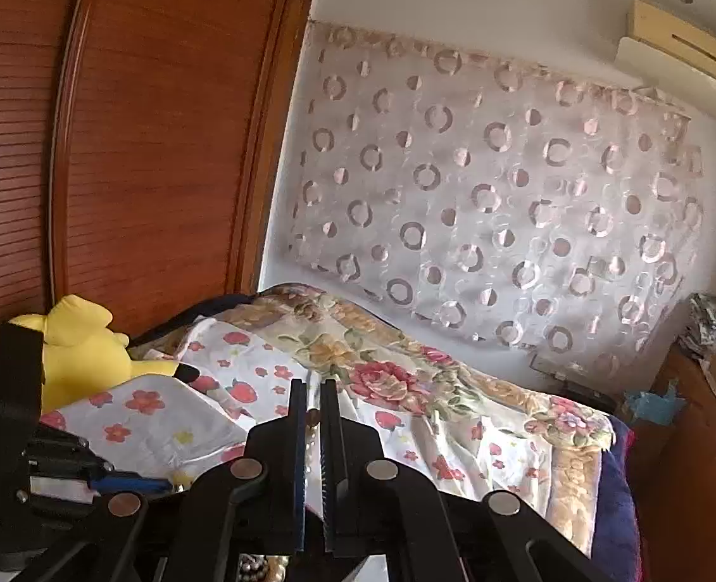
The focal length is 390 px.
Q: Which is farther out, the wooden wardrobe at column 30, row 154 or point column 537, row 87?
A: point column 537, row 87
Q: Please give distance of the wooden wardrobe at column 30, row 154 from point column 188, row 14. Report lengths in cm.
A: 54.9 cm
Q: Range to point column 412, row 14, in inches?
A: 68.9 in
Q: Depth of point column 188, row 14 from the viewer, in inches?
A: 30.5 in
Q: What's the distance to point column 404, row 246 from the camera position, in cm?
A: 209.6 cm
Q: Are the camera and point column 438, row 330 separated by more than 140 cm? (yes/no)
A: yes
